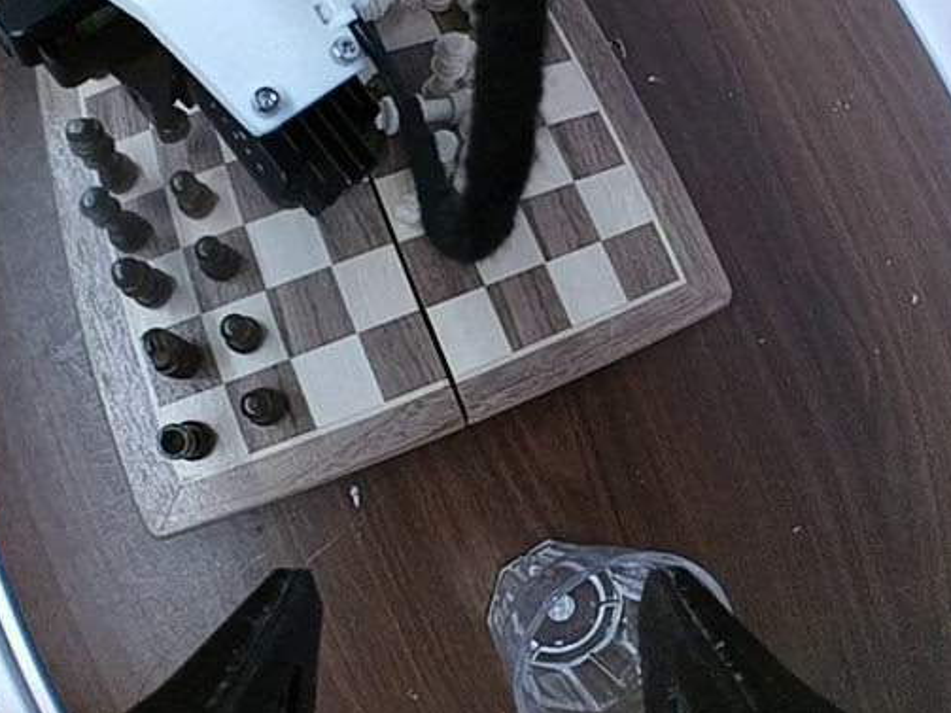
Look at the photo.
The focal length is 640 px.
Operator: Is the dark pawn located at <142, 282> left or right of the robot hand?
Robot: Left.
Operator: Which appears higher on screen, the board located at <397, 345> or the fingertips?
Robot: The board located at <397, 345>.
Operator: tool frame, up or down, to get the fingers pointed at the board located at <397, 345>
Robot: Down.
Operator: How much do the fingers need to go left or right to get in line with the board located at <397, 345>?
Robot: Left by 0.031 meters.
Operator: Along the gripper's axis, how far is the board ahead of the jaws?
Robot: About 0.165 meters.
